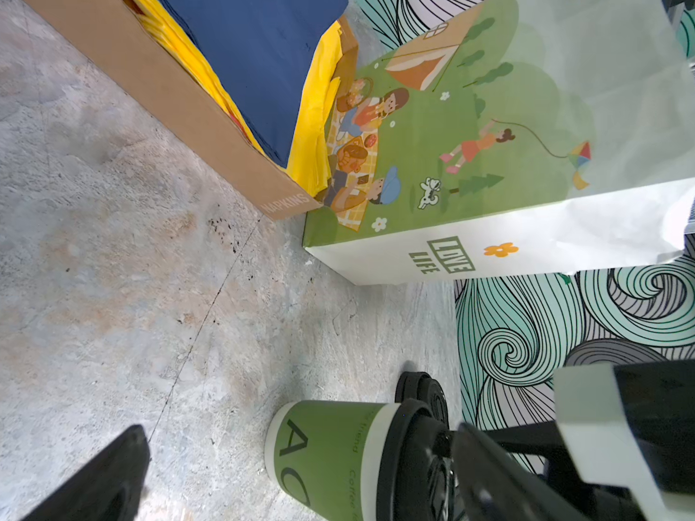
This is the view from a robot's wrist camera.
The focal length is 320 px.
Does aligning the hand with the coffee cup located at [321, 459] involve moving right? Yes
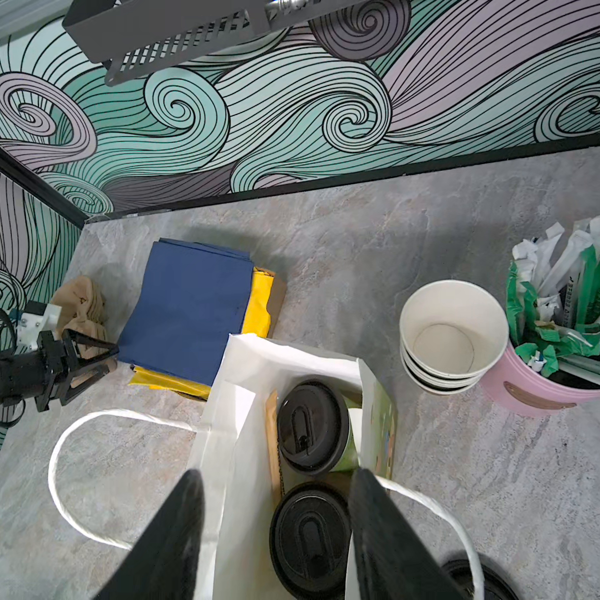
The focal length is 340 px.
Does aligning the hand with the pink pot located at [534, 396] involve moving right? Yes
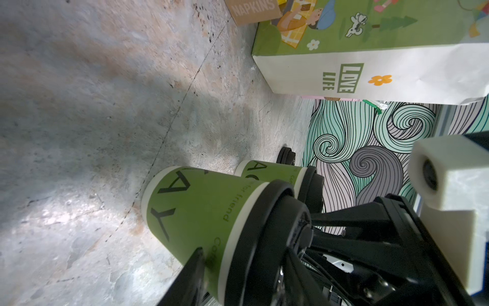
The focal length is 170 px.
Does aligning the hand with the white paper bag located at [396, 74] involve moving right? Yes
